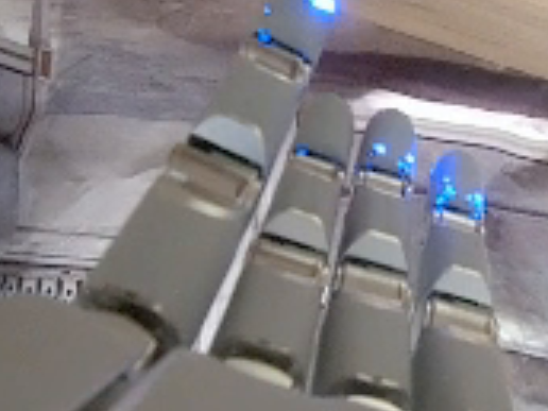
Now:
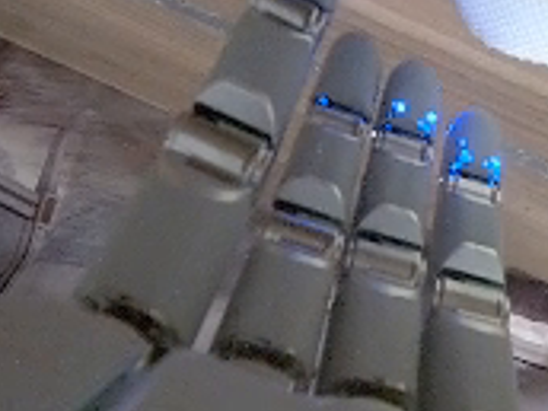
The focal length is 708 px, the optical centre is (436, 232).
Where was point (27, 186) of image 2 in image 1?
[18, 42]
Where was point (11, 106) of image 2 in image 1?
out of view
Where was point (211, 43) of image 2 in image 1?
out of view
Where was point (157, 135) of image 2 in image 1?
out of view
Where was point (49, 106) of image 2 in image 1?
out of view
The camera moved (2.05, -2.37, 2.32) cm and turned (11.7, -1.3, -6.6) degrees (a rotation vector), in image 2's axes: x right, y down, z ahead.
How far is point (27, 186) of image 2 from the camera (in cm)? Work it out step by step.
Match in image 1: (18, 42)
Lens distortion: small, but non-square pixels can throw off triangulation
Estimated depth ≈ 55.9 cm
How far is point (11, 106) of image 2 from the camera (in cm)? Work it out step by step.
Match in image 1: out of view, so can't triangulate
Estimated depth ≈ 57.9 cm
